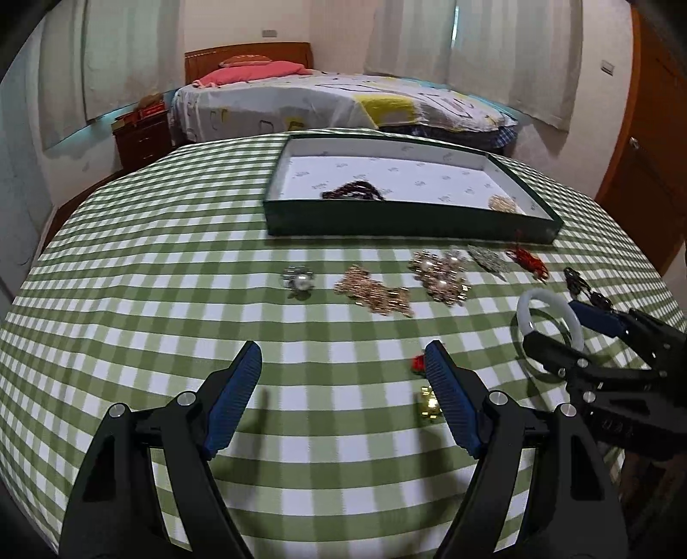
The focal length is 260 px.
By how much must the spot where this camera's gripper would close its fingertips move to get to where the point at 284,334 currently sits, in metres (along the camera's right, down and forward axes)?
(-0.036, 0.000, 0.028)

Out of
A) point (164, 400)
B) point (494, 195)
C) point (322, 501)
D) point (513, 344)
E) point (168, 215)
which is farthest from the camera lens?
point (494, 195)

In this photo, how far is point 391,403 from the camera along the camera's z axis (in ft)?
0.428

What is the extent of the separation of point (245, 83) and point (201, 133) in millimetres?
486

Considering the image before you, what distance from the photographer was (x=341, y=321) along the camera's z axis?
0.167 meters

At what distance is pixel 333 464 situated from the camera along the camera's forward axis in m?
0.106

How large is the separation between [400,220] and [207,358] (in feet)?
0.609

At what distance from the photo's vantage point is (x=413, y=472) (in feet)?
0.336

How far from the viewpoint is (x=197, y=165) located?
35.4cm

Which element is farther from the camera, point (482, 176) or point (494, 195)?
point (482, 176)

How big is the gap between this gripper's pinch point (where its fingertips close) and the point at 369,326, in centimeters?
4.0

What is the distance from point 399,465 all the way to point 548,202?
0.471 metres

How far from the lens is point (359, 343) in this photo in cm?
15.7

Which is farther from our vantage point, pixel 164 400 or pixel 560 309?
pixel 560 309

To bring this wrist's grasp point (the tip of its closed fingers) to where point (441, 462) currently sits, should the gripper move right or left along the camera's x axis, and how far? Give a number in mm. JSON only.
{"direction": "right", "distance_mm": 51}

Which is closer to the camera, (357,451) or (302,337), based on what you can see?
(357,451)

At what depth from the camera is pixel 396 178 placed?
0.322m

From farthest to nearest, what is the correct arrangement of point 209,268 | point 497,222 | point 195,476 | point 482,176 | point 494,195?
point 482,176, point 494,195, point 497,222, point 209,268, point 195,476

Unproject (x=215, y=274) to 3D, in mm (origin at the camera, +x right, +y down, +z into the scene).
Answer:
(-100, -2, 190)

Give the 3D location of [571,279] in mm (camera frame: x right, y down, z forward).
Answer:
(238, 2, 200)

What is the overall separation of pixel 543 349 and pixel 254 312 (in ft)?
0.611

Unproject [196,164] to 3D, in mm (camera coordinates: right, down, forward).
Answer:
(-241, -185, 358)

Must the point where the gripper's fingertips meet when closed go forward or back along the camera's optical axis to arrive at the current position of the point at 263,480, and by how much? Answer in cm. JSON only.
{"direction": "back", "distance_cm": 3.4}

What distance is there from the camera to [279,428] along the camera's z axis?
4.61 inches

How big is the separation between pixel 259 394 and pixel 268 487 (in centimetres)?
5.2

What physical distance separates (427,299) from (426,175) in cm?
22.8

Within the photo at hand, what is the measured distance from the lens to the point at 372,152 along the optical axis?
37.1cm
